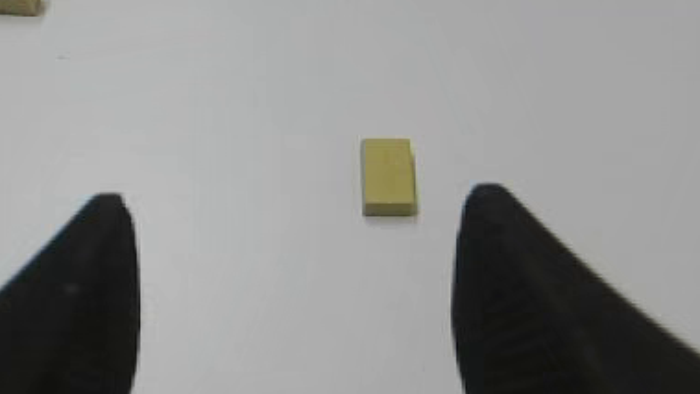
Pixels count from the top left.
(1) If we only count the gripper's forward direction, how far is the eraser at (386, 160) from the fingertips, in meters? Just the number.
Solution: 0.227
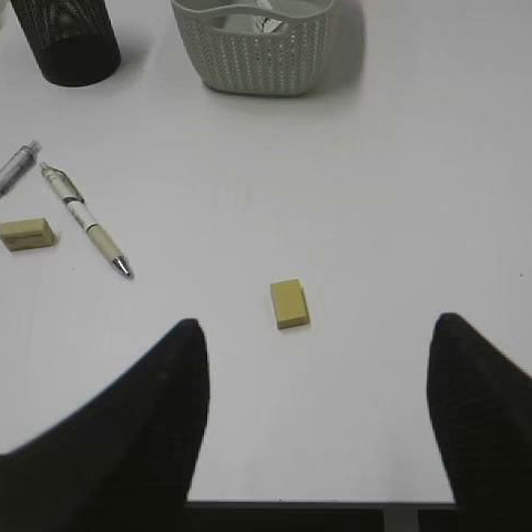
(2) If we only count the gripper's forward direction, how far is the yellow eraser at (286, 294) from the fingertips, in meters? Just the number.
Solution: 0.233
